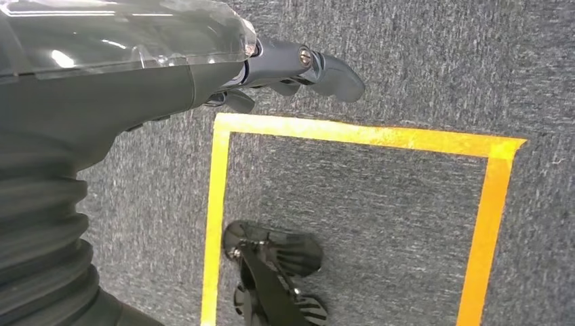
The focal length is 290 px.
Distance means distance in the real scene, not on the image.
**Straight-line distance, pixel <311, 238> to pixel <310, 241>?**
0.5 cm.

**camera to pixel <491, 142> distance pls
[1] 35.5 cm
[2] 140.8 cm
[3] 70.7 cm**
1

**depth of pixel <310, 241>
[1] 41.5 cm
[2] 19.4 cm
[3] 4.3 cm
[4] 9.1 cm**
1

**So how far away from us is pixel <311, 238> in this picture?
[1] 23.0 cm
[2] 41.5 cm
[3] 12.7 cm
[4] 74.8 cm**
2

